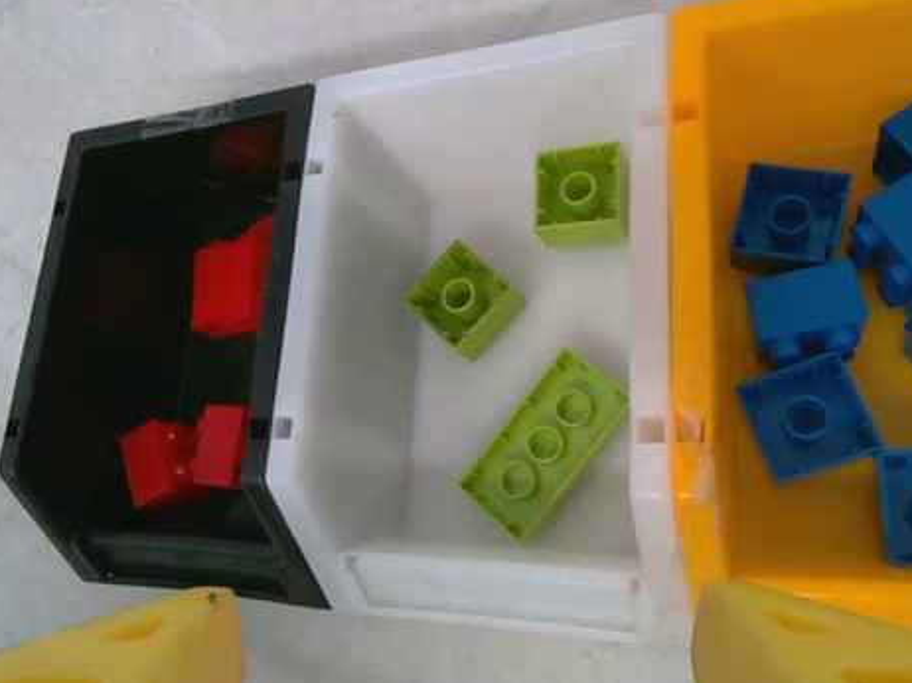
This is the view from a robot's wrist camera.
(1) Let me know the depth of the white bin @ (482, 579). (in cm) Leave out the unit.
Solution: 23.8
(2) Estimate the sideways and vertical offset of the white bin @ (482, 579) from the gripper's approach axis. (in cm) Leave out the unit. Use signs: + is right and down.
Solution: 0.7, 10.0
